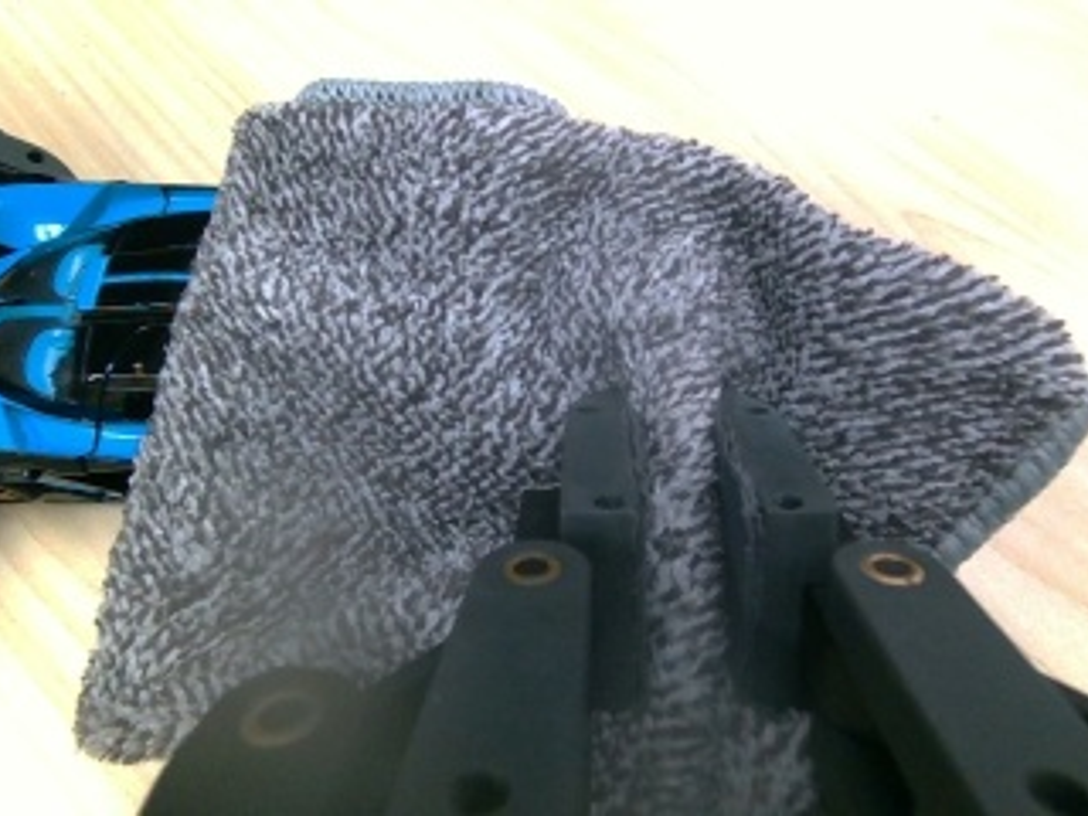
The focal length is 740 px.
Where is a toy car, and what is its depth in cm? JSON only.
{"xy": [28, 304], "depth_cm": 14.4}
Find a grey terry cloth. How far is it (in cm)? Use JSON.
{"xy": [477, 260], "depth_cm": 11.6}
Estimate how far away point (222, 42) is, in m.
0.203
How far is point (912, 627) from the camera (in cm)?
6.1
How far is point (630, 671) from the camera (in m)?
0.077
